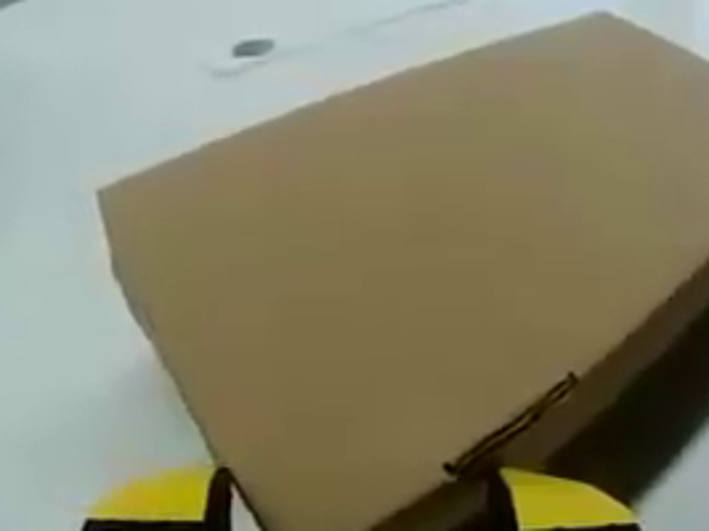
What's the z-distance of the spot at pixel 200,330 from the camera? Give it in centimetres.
14.8 centimetres.
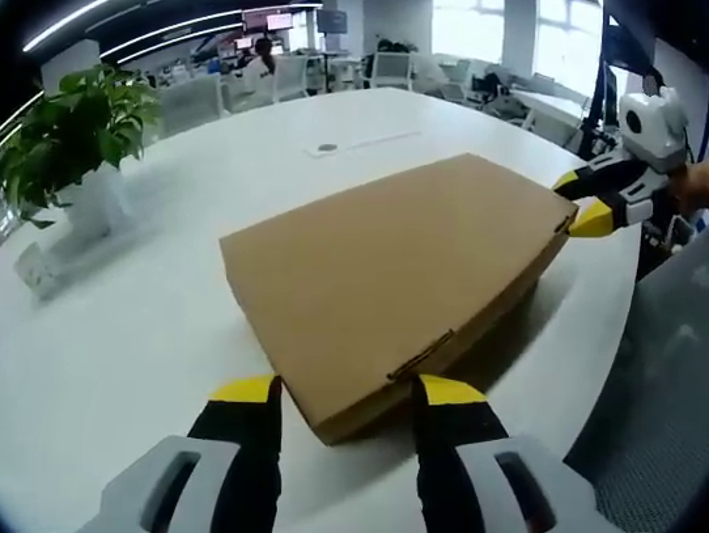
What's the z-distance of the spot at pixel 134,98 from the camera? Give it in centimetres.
31.4 centimetres.
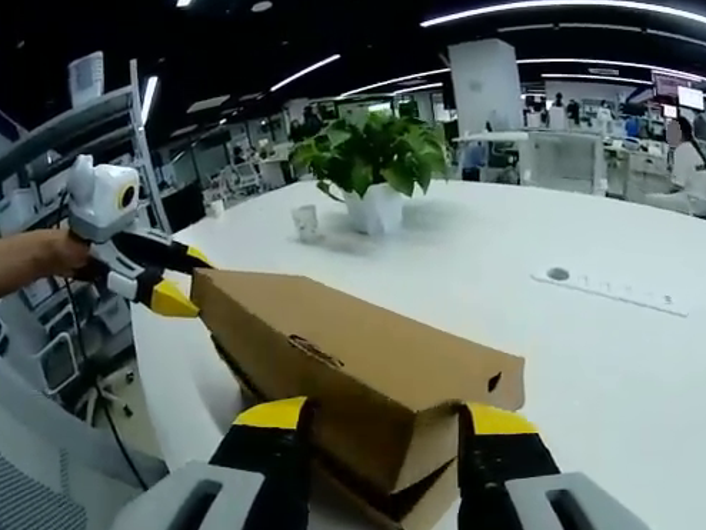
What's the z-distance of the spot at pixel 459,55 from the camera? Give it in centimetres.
441.2 centimetres.
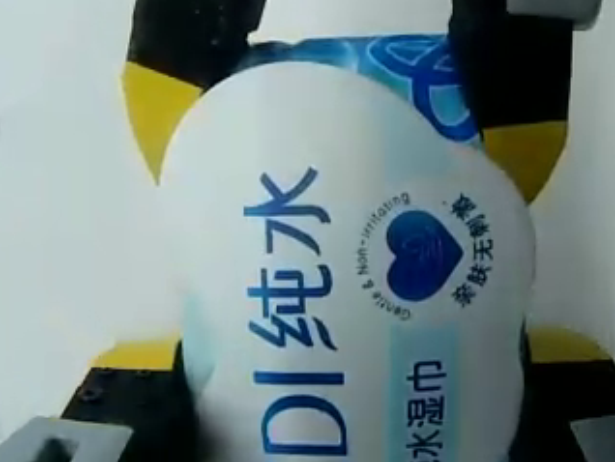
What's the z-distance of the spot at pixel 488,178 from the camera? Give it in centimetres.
7.2 centimetres.
